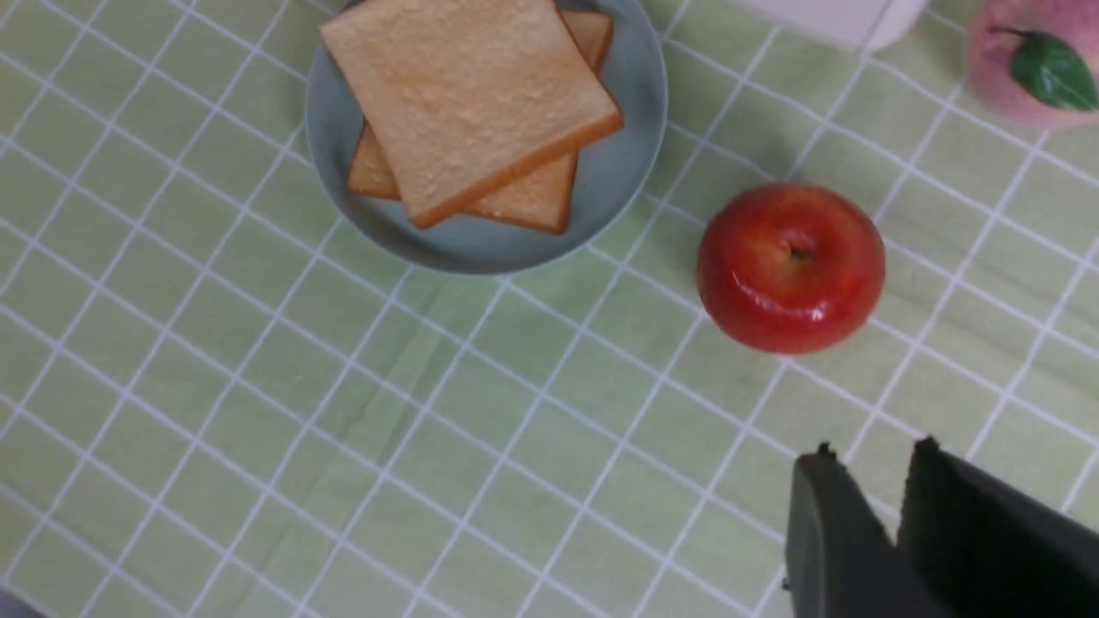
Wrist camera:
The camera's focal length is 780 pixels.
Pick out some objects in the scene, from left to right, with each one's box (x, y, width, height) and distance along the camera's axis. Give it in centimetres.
- gray plate: [306, 0, 361, 275], 40.5 cm
- bread slice: [321, 0, 302, 228], 38.8 cm
- bread slice: [348, 10, 265, 223], 39.4 cm
- red apple: [696, 184, 189, 170], 32.5 cm

